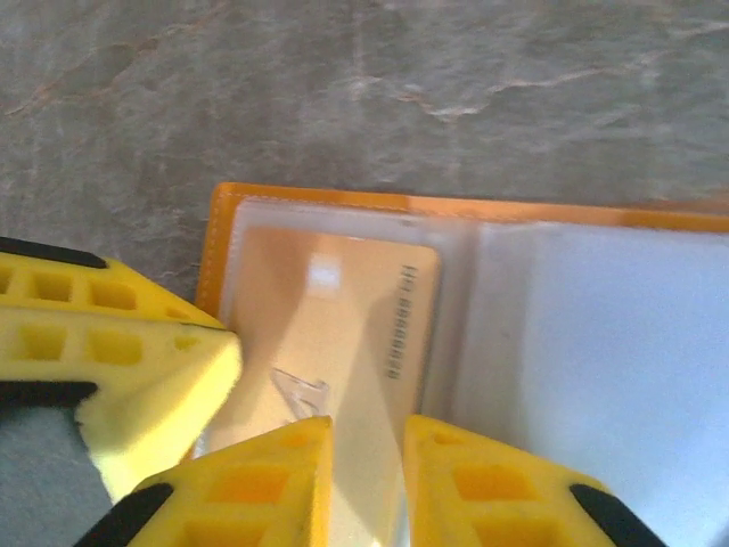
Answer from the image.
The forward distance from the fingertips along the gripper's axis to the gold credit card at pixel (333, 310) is 2.2 centimetres.
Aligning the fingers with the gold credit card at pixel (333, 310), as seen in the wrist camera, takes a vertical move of 1.8 centimetres up.
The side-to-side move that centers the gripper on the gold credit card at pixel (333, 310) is 0.9 centimetres left.
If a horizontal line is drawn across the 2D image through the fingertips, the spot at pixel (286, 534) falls below it.
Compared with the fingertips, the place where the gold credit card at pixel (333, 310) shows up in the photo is higher.
